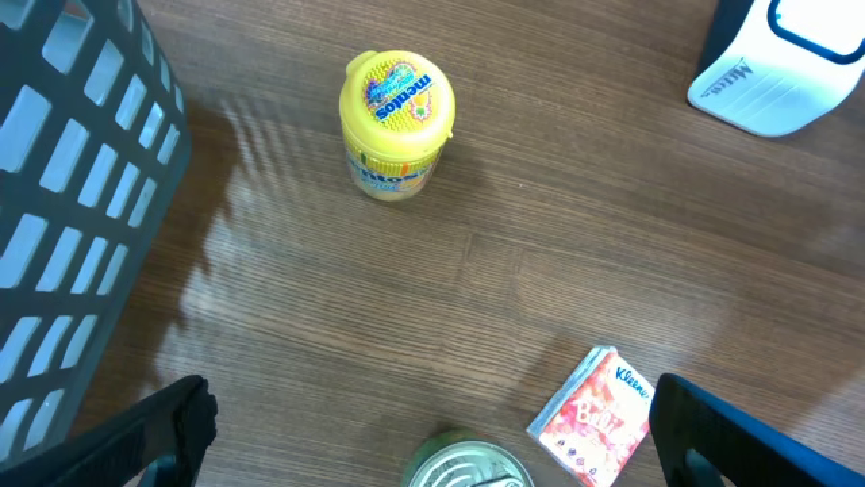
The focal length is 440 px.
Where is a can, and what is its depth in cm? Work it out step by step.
Pixel: (398, 103)
Endpoints: (342, 125), (452, 125)
Span in pixels = 452 - 342 = 110 px
Physical span ~ 5.3 cm
Distance = focal length * physical span / span in pixels = 440 * 5.3 / 110 = 21.2 cm
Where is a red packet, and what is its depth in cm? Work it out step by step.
Pixel: (589, 426)
Endpoints: (562, 464), (637, 372)
Span in pixels = sqrt((637 - 562)**2 + (464 - 372)**2) = 119 px
Physical span ~ 7.0 cm
Distance = focal length * physical span / span in pixels = 440 * 7.0 / 119 = 25.9 cm
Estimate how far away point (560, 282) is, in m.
0.30
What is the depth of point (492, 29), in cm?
33.0
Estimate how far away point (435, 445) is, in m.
0.25
